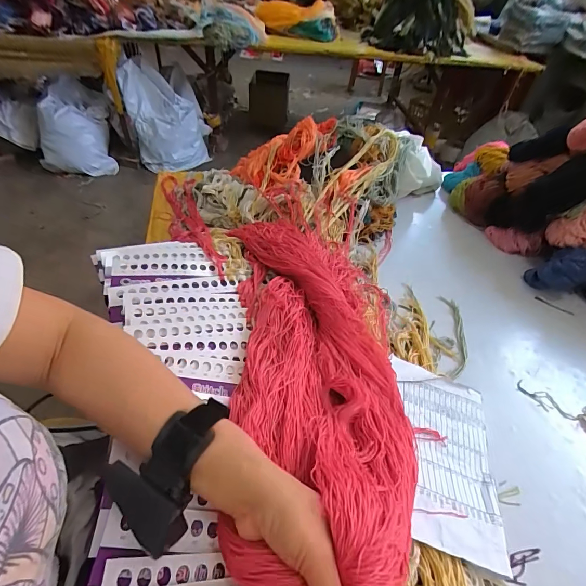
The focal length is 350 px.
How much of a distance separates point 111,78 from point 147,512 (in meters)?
2.388

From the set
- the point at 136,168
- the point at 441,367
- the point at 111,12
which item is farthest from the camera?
the point at 136,168

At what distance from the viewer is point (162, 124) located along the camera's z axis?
7.122 ft

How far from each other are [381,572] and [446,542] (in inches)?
5.07

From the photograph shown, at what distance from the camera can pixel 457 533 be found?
1.063ft

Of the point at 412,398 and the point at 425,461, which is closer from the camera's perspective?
the point at 425,461

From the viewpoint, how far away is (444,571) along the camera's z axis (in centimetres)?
29.5

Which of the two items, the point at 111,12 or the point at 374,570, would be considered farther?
the point at 111,12

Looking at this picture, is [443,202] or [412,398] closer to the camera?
[412,398]

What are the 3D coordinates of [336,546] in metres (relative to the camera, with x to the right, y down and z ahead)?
(0.029, 0.168, 0.225)

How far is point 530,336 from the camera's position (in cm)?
57.5

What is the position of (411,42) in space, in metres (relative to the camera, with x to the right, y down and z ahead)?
(0.653, -1.384, 1.987)

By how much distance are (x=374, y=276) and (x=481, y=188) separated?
38.0cm

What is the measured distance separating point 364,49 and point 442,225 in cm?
171.0

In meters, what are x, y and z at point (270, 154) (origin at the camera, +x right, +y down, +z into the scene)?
(-0.050, -0.299, 0.764)

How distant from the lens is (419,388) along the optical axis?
0.441m

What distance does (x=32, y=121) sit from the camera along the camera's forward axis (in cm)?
211.5

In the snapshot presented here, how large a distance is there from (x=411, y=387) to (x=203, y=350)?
10.32 inches

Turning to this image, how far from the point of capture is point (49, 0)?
1.813m

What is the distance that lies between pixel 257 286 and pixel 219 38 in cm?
194.1

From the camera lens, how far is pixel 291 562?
220 mm

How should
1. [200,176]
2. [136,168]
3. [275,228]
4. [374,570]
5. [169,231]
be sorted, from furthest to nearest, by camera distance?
[136,168]
[200,176]
[169,231]
[275,228]
[374,570]

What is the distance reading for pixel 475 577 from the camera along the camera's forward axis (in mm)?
313
